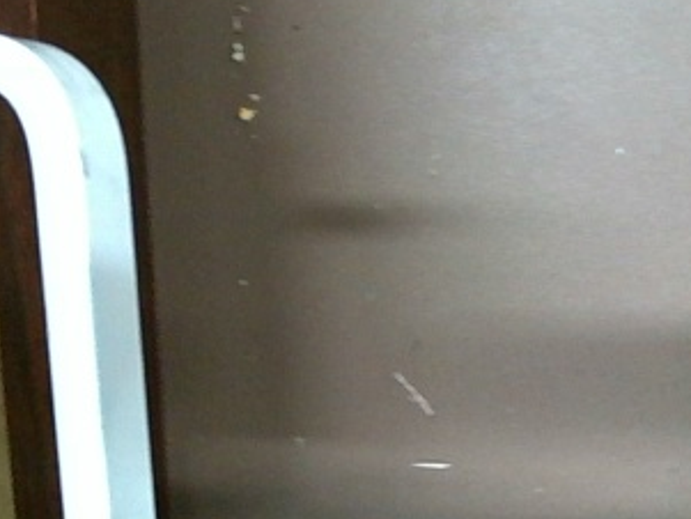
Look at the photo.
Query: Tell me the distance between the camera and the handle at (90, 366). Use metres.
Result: 0.13 metres
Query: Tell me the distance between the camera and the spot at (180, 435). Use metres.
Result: 0.30 metres
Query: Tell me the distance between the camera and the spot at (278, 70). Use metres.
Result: 0.28 metres
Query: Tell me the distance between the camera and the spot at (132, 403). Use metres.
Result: 0.13 metres
